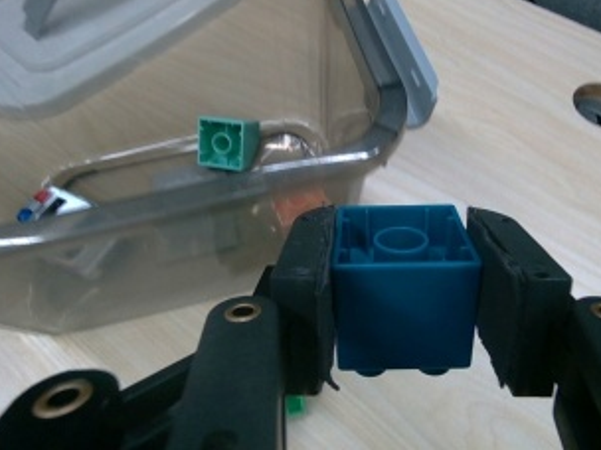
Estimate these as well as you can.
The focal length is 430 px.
Looking at the picture, what's the actual width of the green block at (228,137)?
I'd say 39 mm.
Tell me how far into the scene the green block at (228,137) sits, measured from the camera.
About 284 mm from the camera.
